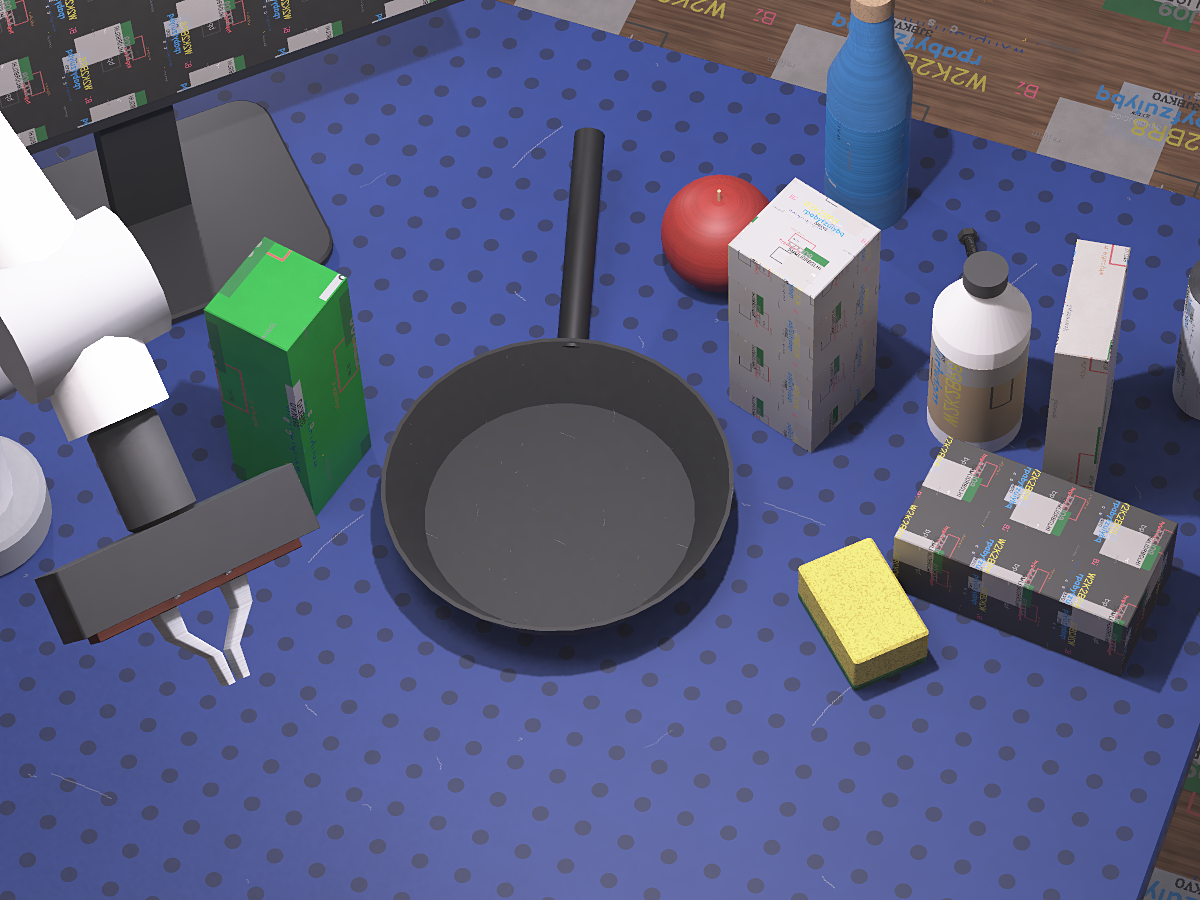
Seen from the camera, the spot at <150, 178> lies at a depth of 2.79 m.
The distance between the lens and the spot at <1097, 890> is 2.50 m.
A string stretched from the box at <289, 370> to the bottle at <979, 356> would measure 0.46 m.
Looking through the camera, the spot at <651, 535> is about 2.66 m away.
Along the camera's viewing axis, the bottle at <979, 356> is 2.60 m out.
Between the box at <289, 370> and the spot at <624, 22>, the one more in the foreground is the box at <289, 370>.
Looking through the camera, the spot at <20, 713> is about 2.61 m away.
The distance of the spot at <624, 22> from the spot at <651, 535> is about 1.20 m.
